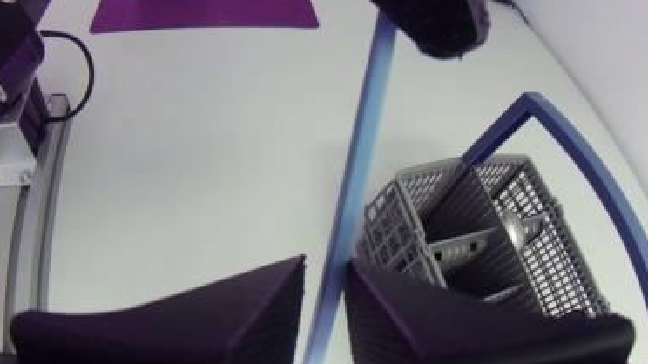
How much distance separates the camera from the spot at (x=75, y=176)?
The depth of the spot at (x=75, y=176) is 35.1 centimetres.

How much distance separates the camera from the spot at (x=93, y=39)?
The depth of the spot at (x=93, y=39) is 46.5 centimetres.

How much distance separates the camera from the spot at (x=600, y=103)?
The depth of the spot at (x=600, y=103) is 65.1 centimetres.

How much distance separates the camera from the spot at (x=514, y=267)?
The depth of the spot at (x=514, y=267) is 26.9 centimetres.

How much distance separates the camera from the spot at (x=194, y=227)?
The depth of the spot at (x=194, y=227) is 35.5 centimetres.

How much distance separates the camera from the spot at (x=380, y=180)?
The depth of the spot at (x=380, y=180) is 43.4 centimetres.

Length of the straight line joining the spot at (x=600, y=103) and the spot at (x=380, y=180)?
Straight-line distance, the spot at (x=600, y=103) to the spot at (x=380, y=180): 56.4 centimetres.

